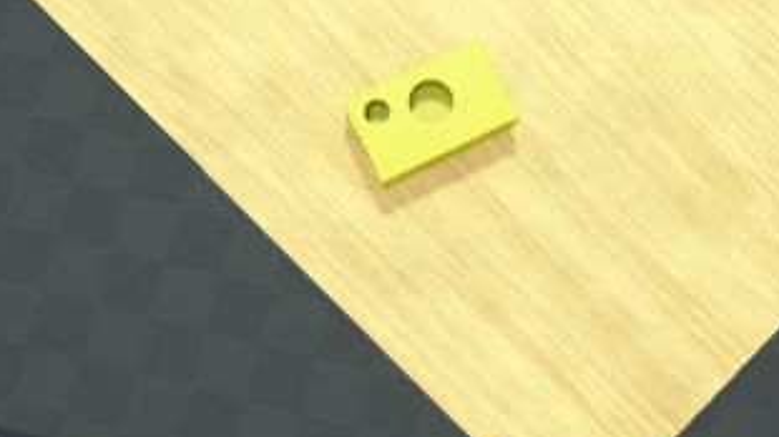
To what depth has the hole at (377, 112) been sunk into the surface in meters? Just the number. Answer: 0.014
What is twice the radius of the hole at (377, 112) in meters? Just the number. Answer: 0.012
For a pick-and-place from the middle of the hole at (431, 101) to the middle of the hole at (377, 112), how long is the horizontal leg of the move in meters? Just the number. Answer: 0.024
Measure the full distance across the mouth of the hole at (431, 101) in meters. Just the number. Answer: 0.020
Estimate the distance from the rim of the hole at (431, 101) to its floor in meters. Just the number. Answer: 0.015
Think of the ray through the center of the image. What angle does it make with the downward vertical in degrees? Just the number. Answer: 5
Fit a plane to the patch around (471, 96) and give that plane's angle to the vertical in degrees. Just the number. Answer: 90
